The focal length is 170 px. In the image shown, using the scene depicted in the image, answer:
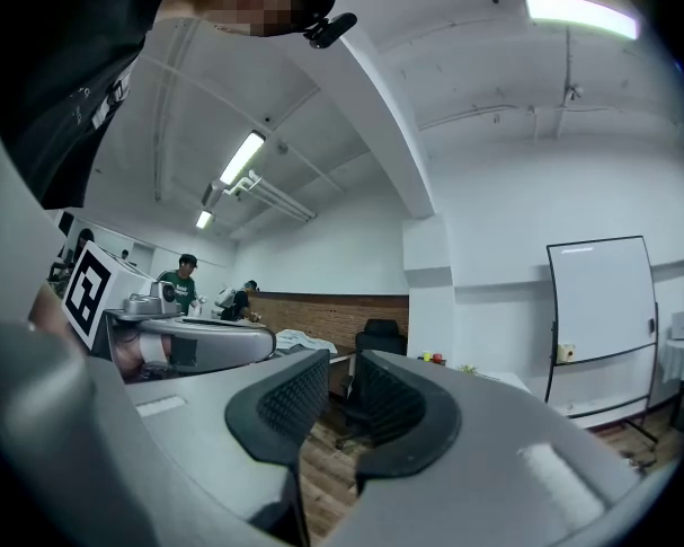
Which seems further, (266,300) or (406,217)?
(266,300)

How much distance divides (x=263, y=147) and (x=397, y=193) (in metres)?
1.975

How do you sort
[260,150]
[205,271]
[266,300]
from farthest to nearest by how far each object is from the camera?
[205,271]
[266,300]
[260,150]

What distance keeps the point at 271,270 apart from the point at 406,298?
107.24 inches

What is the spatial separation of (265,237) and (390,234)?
3.218 metres

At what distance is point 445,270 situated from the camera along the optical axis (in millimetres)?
1265

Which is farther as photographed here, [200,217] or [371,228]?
[200,217]

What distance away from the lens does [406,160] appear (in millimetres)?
968

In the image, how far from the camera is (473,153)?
1.360 m

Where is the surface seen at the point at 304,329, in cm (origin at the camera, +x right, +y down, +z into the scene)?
(-58.5, 88.9, 257.9)

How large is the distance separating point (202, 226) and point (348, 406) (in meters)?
4.952

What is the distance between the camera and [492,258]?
115.8 cm

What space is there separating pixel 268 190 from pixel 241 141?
84.7 cm

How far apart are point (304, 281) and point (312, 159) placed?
1828 mm

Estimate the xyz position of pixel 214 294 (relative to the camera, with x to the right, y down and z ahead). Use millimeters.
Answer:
(-3633, 634, 4195)

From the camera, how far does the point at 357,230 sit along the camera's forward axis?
85.98 inches

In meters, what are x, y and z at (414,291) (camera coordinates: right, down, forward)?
(0.677, 0.172, 1.519)

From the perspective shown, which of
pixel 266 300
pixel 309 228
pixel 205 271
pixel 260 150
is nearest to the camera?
pixel 260 150

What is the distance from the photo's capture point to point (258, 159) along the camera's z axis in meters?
2.153

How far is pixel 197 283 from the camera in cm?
387.9

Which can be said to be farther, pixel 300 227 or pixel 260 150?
pixel 300 227

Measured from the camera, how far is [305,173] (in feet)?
7.906

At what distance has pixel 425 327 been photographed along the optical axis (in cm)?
138.2
